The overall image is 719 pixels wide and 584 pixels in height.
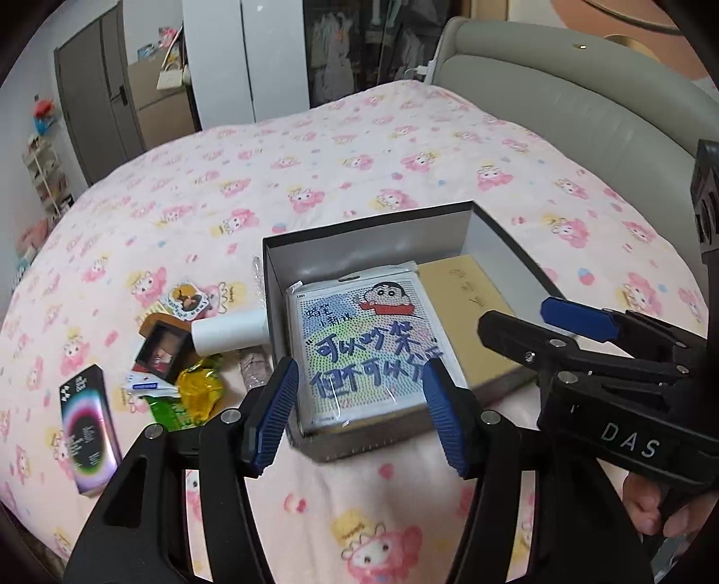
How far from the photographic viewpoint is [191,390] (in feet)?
0.845

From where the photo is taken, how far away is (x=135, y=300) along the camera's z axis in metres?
0.363

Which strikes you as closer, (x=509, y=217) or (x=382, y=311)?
(x=382, y=311)

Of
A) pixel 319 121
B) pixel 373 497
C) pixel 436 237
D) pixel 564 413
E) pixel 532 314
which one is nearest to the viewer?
pixel 564 413

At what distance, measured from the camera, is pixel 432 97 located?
914 millimetres

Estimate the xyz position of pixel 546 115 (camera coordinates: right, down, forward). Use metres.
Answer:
(0.577, -0.544, 0.568)

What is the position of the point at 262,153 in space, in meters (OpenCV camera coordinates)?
(-0.295, -0.428, 0.739)

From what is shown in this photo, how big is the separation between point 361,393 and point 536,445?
21.1 centimetres

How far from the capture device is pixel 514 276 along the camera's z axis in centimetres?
32.0

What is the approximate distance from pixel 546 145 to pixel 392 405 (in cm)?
80.3

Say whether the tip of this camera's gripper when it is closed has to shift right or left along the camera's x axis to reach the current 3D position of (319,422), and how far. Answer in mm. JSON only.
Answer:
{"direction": "left", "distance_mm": 36}

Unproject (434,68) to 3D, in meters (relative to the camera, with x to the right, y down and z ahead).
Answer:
(0.383, -1.127, 1.005)

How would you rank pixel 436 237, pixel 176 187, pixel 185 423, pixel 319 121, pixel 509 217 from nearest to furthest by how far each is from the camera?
pixel 185 423, pixel 436 237, pixel 509 217, pixel 176 187, pixel 319 121

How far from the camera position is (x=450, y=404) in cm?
8.4

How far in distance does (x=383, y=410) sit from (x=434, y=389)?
0.165 meters

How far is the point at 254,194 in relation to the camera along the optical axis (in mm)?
561

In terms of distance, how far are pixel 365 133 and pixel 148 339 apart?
2.697ft

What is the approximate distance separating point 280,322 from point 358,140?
692 millimetres

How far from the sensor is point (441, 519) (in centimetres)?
19.0

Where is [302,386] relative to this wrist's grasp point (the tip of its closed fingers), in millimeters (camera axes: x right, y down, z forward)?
(-56, 60, 133)

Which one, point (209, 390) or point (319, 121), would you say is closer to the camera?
point (209, 390)

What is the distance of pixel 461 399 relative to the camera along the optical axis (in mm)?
87

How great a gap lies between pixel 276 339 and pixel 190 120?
2069 mm

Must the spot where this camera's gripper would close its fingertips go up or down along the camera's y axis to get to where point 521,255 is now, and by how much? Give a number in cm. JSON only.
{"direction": "up", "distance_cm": 8.0}

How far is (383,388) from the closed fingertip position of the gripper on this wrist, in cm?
14.6

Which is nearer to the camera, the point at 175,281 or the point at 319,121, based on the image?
the point at 175,281

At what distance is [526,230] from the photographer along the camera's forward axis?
0.412 m
